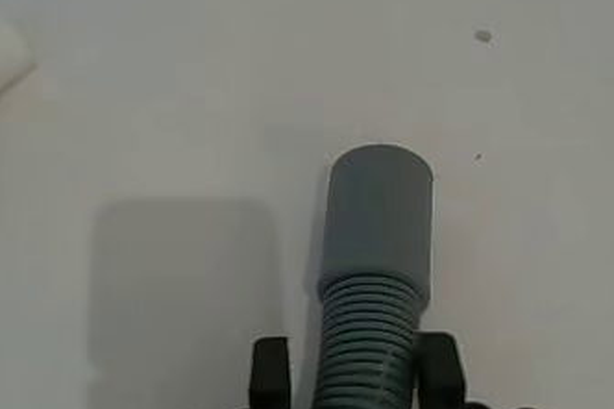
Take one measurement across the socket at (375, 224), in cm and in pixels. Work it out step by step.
True span ~ 2.8 cm
Opposite edges: (323, 220), (432, 230)
Apparent span = sqrt((432 - 323)**2 + (230 - 220)**2) = 109 px
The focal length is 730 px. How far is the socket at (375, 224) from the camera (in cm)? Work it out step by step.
Depth = focal length * true span / apparent span = 730 * 2.8 / 109 = 18.8 cm
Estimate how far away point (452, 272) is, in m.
0.212
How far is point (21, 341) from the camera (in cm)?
19.1
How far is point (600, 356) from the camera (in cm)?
20.1
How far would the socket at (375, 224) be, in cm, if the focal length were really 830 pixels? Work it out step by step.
Depth = focal length * true span / apparent span = 830 * 2.8 / 109 = 21.3 cm
